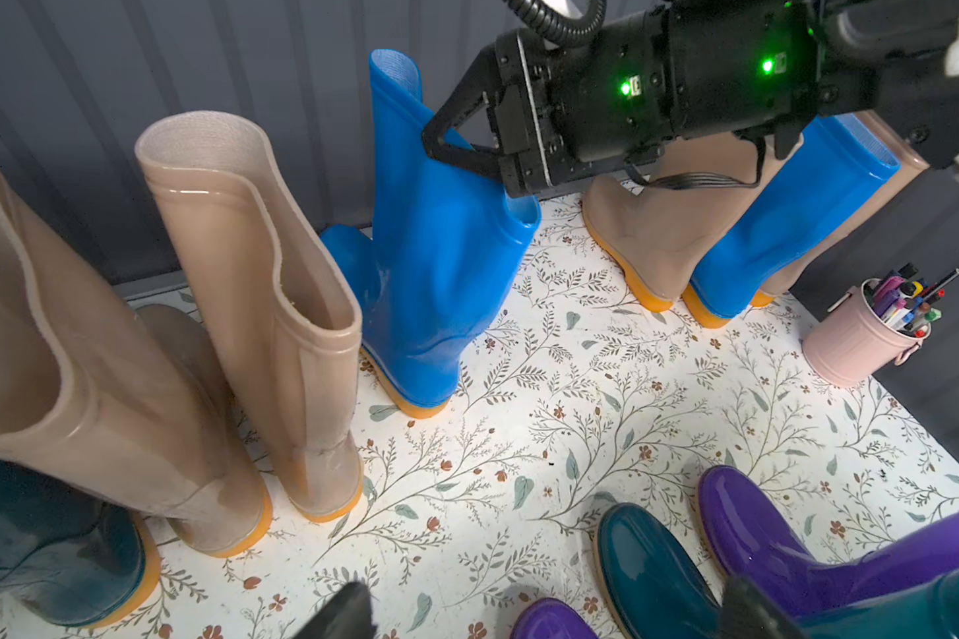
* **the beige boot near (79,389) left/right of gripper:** Left.
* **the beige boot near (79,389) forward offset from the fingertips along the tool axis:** 7.1 cm.
